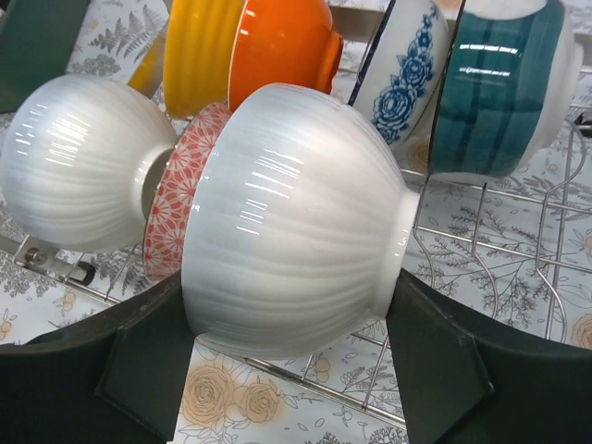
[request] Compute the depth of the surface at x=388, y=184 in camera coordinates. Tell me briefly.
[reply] It's roughly 127mm from the lens.
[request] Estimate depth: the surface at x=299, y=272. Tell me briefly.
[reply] The camera is 112mm from the surface at x=299, y=272.
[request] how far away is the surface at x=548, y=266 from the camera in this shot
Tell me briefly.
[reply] Close to 265mm.
